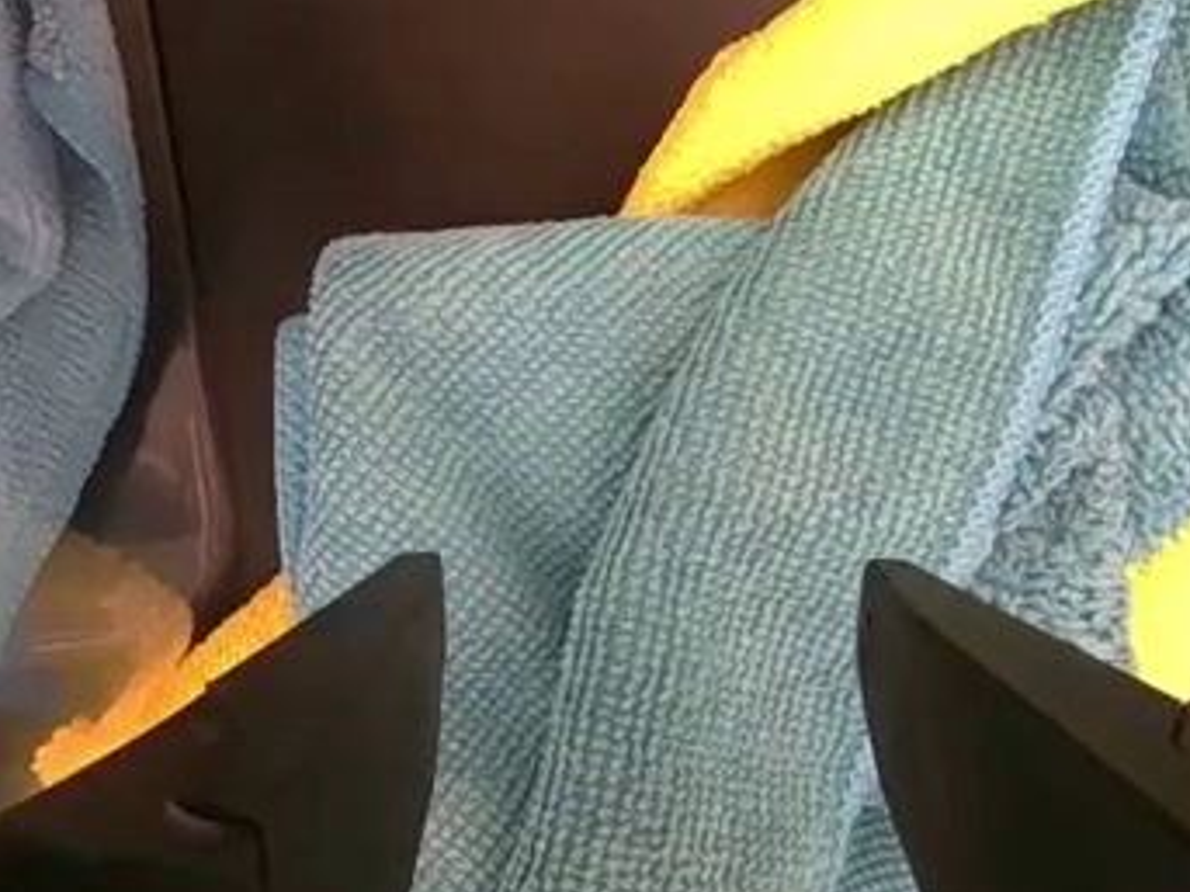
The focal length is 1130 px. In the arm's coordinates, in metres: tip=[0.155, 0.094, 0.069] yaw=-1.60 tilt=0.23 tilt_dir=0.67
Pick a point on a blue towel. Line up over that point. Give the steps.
Blue towel: pixel (834, 470)
Spot straight below the gripper: (676, 544)
Offset right in the image ≈ 0.017 m
Offset up in the image ≈ 0.007 m
Image right, in the arm's axes = (cos(yaw), sin(yaw)) = (cos(-1.60), sin(-1.60)) = (-0.029, -1.000)
Image up, in the arm's axes = (-sin(yaw), cos(yaw)) = (1.000, -0.029)
Move = offset right × image right + offset up × image up = 0.017 × (-0.029, -1.000) + 0.007 × (1.000, -0.029) = (0.007, -0.017) m
Goal = tip + move = (0.155, 0.094) + (0.007, -0.017) = (0.162, 0.077) m
Distance to move = √(0.007² + (-0.017)²) = 0.018 m
Lined up before the move (within 0.02 m)? 0.018 < 0.02, so yes
